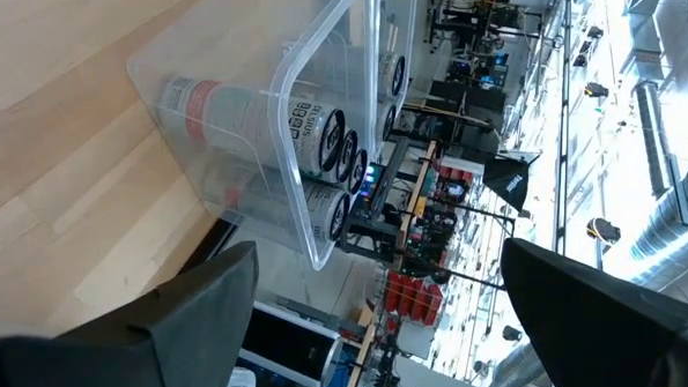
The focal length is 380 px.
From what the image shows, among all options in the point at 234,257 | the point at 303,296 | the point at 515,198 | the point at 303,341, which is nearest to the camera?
the point at 234,257

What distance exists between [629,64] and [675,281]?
8.118 feet

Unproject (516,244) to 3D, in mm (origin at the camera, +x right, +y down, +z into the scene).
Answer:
(46, 13, 100)

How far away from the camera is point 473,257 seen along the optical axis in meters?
4.245

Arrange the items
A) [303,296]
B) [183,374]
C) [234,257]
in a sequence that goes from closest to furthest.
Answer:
[183,374], [234,257], [303,296]

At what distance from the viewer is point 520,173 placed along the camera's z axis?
3.030 meters

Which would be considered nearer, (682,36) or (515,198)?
(515,198)

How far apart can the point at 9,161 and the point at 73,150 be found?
4.1 centimetres

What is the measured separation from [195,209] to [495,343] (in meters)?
4.590

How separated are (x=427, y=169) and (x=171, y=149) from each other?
124.58 inches

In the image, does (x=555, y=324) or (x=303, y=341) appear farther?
(x=303, y=341)

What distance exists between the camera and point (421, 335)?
397.8cm

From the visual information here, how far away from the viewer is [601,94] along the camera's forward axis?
4382 mm

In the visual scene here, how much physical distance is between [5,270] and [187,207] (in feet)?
0.572

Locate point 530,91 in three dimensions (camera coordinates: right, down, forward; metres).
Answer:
(2.498, -1.367, 5.080)

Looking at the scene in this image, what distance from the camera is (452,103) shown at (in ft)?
14.266

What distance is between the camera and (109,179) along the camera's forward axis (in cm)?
30.0

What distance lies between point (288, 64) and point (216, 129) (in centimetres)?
9.7

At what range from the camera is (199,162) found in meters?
0.354

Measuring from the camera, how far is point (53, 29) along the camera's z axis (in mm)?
232

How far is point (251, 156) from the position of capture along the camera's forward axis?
0.985 ft

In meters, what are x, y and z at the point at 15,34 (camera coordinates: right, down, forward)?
(-0.190, -0.092, 0.214)
